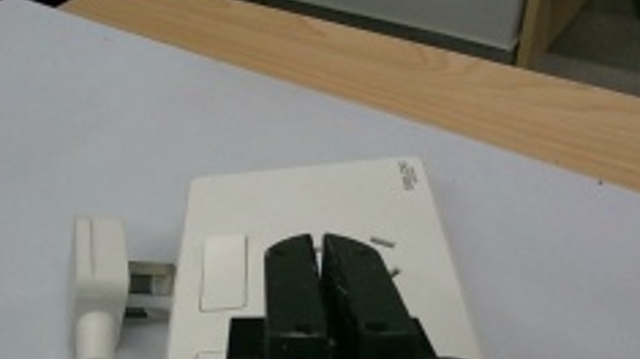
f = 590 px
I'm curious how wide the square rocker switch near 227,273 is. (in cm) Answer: 1.4 centimetres.
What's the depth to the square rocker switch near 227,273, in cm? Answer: 18.4 centimetres.
